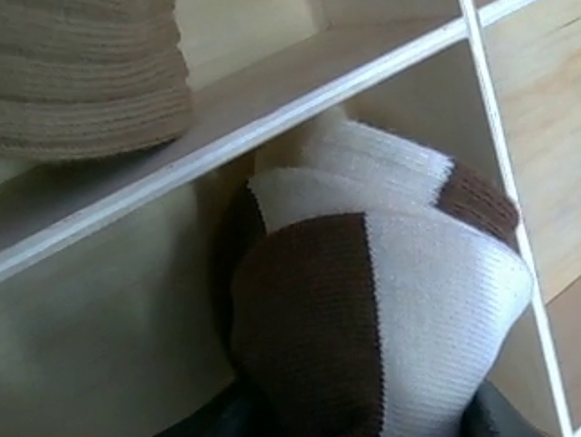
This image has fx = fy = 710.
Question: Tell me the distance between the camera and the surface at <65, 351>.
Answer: That's 149 millimeters.

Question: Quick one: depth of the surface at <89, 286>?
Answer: Close to 149 millimeters.

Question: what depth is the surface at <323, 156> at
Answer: That's 129 millimeters.

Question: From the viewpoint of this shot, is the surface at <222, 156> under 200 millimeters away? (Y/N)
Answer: Y

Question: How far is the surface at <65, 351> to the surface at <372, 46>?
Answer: Looks like 86 millimeters.

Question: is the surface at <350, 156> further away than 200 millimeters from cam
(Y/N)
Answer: N

